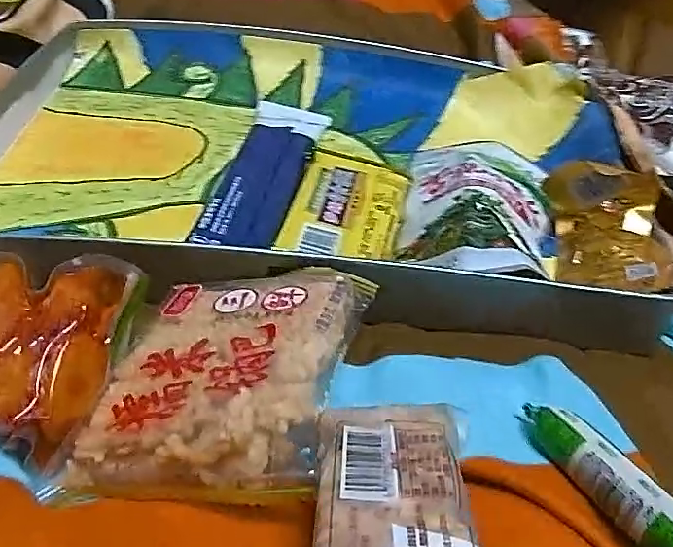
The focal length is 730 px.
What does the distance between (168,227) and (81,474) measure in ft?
0.534

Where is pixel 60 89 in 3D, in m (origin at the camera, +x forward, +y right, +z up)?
(0.442, -0.180, 0.128)

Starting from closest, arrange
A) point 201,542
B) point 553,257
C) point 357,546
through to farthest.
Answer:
1. point 357,546
2. point 201,542
3. point 553,257

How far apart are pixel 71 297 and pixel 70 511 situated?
65mm

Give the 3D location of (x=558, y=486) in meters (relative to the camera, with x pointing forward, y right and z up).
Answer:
(0.206, 0.068, -0.064)

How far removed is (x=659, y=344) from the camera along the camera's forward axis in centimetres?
29.5

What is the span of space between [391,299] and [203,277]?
0.074 m

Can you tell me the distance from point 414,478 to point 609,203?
0.238 meters

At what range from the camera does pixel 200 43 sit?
470 mm

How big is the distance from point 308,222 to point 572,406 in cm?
14.5

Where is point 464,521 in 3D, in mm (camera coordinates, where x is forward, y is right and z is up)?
(147, 28, -53)

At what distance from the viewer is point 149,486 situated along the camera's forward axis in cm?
19.0

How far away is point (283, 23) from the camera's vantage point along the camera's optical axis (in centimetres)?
50.6

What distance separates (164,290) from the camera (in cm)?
28.2

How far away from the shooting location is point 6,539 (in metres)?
0.165

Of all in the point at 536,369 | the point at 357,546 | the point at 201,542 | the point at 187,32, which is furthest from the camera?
the point at 187,32

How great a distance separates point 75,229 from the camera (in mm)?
331

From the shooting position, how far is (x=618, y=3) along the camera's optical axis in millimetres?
734

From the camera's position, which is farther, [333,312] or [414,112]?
[414,112]

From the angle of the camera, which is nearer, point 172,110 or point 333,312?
point 333,312

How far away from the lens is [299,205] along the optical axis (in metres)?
0.334

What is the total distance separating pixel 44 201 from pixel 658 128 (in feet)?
1.370

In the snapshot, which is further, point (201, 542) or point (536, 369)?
point (536, 369)
